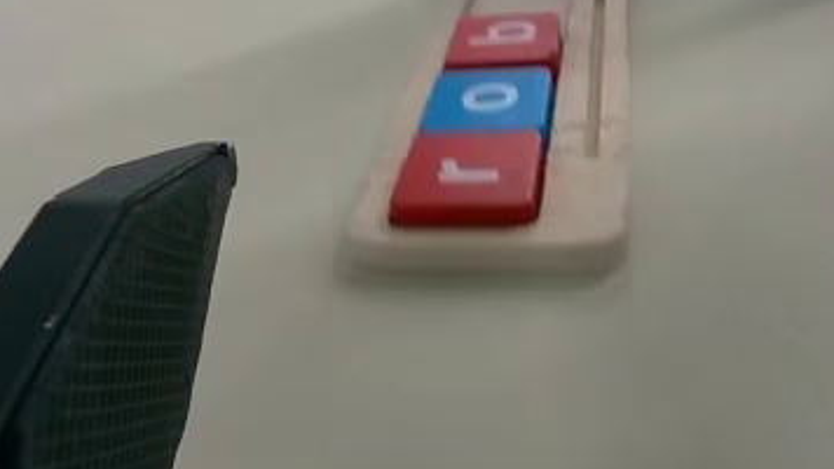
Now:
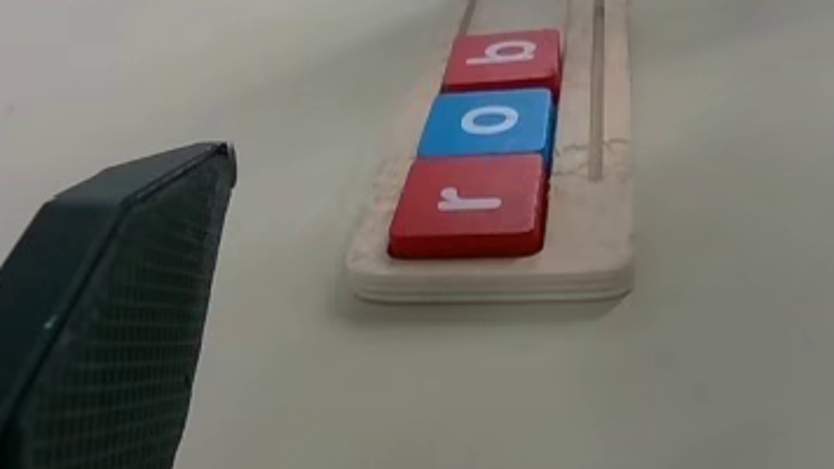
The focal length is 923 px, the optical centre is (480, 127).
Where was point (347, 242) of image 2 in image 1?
[350, 211]
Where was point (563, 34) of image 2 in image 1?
[563, 17]
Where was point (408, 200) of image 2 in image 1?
[410, 172]
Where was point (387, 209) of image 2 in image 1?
[389, 180]
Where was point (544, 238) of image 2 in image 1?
[541, 210]
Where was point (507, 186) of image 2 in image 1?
[505, 160]
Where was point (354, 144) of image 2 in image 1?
[357, 119]
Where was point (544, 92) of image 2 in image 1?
[544, 72]
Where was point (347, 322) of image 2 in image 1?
[349, 288]
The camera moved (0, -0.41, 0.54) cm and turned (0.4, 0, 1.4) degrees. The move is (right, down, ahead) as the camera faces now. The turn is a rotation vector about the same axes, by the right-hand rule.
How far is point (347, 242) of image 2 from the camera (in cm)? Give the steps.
Match in image 1: (350, 211)
Lens distortion: small
With the camera's turn undone = (350, 211) rotated by (-0.4, 0, -1.4) degrees = (352, 221)
Shift in y = 221 − 242 = -21 px
Pixels from centre = 221 − 127 = 94 px
Depth = (focal length × move down − pixels from centre × move ahead) / shift = (923 × (-0.41) − 94 × 0.54) / (-21) = (-378.43 − 50.76) / (-21) = -429.19 / (-21) = 20.4 cm
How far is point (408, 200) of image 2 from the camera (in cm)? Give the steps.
Match in image 1: (410, 172)
Lens distortion: small
With the camera's turn undone = (410, 172) rotated by (-0.4, 0, -1.4) degrees = (411, 180)
Shift in y = 180 − 200 = -20 px
Pixels from centre = 180 − 127 = 53 px
Depth = (focal length × move down − pixels from centre × move ahead) / shift = (923 × (-0.41) − 53 × 0.54) / (-20) = (-378.43 − 28.62) / (-20) = -407.05 / (-20) = 20.4 cm
